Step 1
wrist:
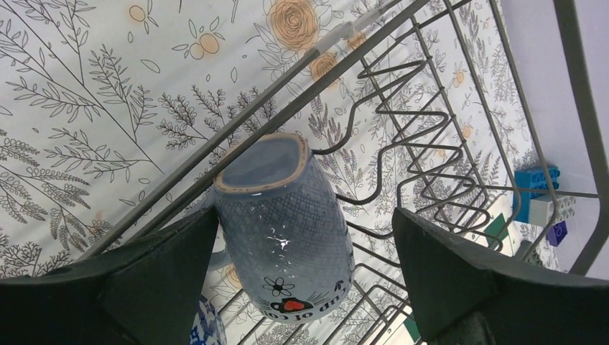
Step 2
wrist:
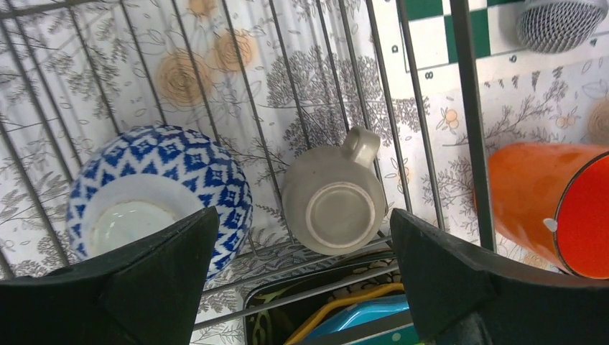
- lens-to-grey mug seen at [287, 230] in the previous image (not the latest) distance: 133 millimeters
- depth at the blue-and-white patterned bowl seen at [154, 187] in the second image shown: 165 millimeters
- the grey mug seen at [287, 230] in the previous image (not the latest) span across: 58 millimeters
